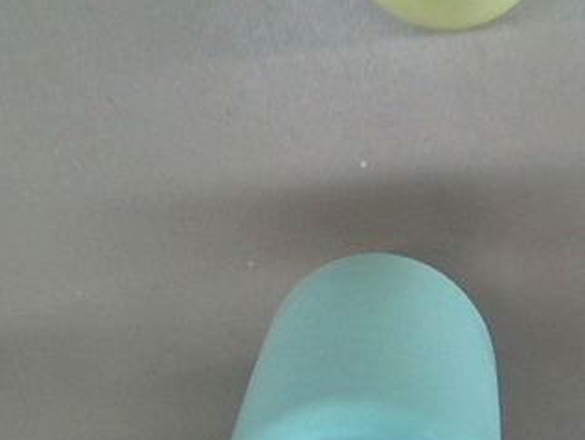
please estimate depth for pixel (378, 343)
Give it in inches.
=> Approx. 6.1 inches.
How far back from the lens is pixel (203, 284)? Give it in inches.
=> Approx. 11.2 inches.
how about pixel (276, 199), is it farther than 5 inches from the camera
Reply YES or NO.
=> YES.
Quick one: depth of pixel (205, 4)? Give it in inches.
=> Approx. 10.5 inches.
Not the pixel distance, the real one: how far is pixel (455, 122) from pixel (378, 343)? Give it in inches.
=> Approx. 5.1 inches.
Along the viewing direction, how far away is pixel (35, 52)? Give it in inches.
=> Approx. 11.0 inches.
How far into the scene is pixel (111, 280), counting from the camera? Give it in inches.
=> Approx. 11.4 inches.
